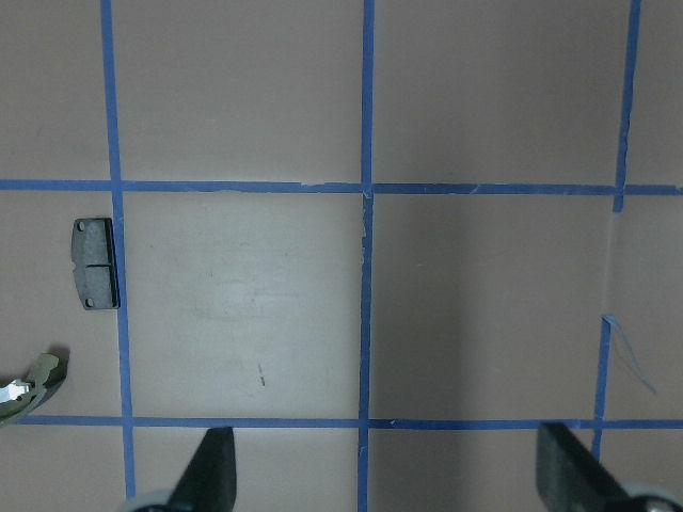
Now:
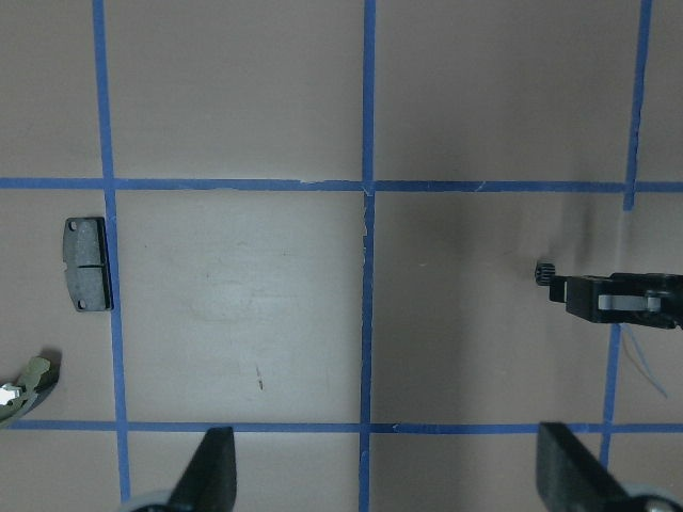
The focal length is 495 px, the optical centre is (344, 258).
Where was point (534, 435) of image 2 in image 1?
[529, 432]
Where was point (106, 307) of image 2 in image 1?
[113, 306]
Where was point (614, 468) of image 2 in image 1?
[609, 466]
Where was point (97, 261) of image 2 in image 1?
[104, 261]
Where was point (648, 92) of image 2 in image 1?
[636, 98]
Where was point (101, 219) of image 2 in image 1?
[109, 220]
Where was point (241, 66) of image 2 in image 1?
[245, 73]
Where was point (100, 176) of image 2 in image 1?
[108, 178]
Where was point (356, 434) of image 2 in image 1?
[355, 430]
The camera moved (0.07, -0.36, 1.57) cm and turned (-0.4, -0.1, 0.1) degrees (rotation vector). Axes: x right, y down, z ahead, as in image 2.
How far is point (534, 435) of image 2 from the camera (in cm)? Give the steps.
In image 1: (529, 432)
Lens distortion: small
Without the rotation = (529, 432) rotated by (0.4, 0.1, -0.1) degrees = (530, 428)
Parallax in y = 428 − 435 = -7 px, too small to triangulate
Estimated depth ≈ 49.6 cm
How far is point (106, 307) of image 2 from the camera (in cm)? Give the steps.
In image 1: (113, 306)
Lens distortion: small
Without the rotation = (113, 306) rotated by (0.4, 0.1, -0.1) degrees = (114, 303)
Parallax in x = 114 − 106 = 8 px, too small to triangulate
Estimated depth ≈ 46.6 cm
